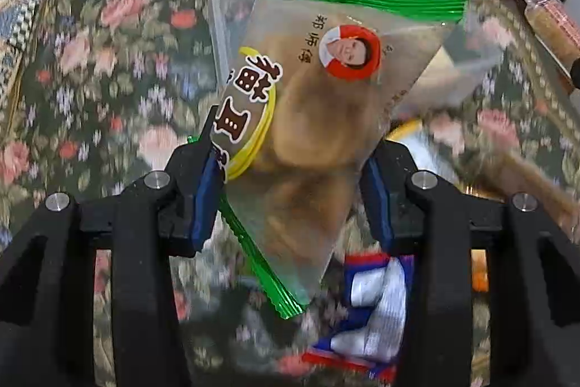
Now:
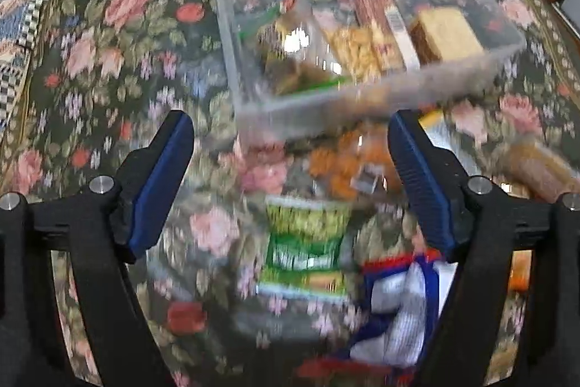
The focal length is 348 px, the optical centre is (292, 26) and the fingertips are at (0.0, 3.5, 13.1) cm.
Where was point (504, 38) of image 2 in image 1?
[483, 56]
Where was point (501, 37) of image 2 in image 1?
[479, 56]
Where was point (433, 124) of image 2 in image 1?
[411, 132]
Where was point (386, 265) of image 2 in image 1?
[365, 261]
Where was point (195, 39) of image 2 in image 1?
[186, 44]
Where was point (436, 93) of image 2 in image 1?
[414, 104]
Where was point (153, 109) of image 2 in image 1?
[144, 106]
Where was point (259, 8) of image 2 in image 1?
[250, 17]
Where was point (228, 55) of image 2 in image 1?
[218, 59]
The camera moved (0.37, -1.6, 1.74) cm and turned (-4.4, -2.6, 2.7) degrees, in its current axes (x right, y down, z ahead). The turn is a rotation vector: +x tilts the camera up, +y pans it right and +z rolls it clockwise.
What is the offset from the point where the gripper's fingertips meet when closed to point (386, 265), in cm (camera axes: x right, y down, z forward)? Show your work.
Same point in image 1: (365, 261)
Lens distortion: too large to triangulate
Depth by eye: about 17.5 cm
Right of the camera: about 5.9 cm
Down from the camera: about 15.0 cm
From the fingertips = (right, down, depth) - fingertips = (5.9, 15.0, 17.5) - (0.0, 3.5, 13.1) = (5.9, 11.5, 4.4) cm
Is that point where the fingertips would close? no
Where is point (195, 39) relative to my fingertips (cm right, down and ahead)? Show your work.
Same point in image 1: (186, 44)
Lens distortion: small
Corrected for the turn = (186, 44) rotated by (4.4, 2.6, -2.7) degrees = (204, 22)
Shift in y = 22 - 39 = -17 px
Pixels from centre = 22 - 26 = -4 px
Depth = (focal length * move down - pixels from centre * move ahead) / shift = (348 * (-1.6) - (-4) * 1.74) / (-17) = (-556.8 - (-6.96)) / (-17) = -549.84 / (-17) = 32.3 cm
Right of the camera: about -9.3 cm
Down from the camera: about 1.3 cm
From the fingertips = (right, down, depth) - fingertips = (-9.3, 1.3, 32.3) - (0.0, 3.5, 13.1) = (-9.3, -2.2, 19.2) cm
Is that point where the fingertips would close? no
